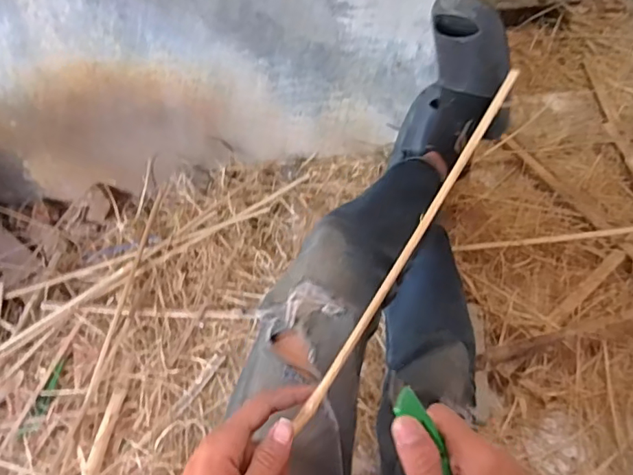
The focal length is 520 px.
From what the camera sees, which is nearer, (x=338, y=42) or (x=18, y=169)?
(x=338, y=42)

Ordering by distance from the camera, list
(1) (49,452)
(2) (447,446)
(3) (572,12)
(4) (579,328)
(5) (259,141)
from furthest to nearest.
(3) (572,12), (5) (259,141), (4) (579,328), (1) (49,452), (2) (447,446)

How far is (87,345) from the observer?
0.96m

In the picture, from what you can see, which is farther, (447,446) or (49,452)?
(49,452)

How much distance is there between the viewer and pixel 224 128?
101.9cm

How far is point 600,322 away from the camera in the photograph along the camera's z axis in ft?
3.06

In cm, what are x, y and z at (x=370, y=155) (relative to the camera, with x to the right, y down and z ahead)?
(11.7, -17.8, 112.7)

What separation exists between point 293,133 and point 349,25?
0.835ft

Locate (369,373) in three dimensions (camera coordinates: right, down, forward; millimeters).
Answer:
(91, 232, 886)

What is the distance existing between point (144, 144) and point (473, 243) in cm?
68.5

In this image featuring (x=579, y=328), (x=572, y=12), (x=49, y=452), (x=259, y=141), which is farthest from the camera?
(x=572, y=12)

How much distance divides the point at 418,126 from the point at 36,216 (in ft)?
2.73

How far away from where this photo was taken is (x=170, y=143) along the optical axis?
1042 mm

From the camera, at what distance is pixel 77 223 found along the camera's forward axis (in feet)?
3.66

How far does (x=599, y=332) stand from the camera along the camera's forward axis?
0.93 meters

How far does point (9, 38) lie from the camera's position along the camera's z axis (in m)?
0.82

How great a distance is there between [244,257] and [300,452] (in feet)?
2.04

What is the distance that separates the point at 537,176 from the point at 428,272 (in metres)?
0.46

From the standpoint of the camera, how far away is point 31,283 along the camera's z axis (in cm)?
104.2

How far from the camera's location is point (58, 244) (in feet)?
3.58

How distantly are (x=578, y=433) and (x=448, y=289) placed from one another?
0.31 meters

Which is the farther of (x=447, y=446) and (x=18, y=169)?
(x=18, y=169)

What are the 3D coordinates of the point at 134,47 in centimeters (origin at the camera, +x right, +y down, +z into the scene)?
(-30.4, -31.8, 86.9)
